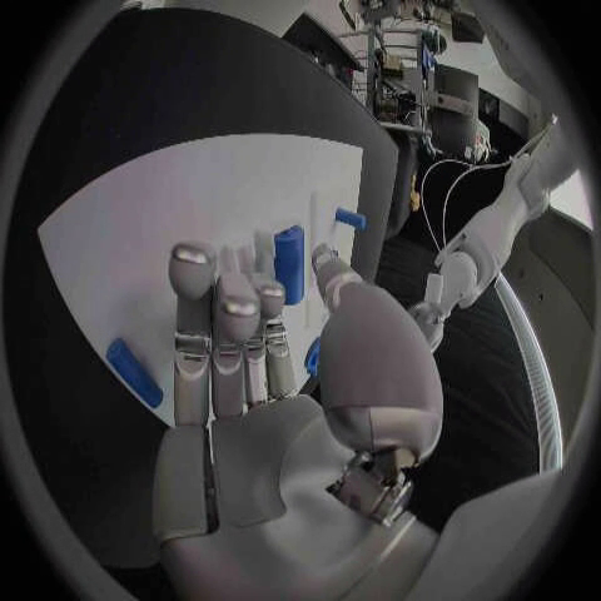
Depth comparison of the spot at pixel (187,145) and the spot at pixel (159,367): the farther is the spot at pixel (159,367).
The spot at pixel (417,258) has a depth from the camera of 213.0 centimeters.
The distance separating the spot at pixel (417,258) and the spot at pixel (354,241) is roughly 250.3 centimeters.
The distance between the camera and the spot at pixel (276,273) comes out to 15.8 centimeters.
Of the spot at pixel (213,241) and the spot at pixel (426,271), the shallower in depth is the spot at pixel (213,241).
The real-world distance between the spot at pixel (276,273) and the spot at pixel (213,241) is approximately 6.3 centimeters.
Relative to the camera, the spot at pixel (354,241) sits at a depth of 35.0 centimeters.
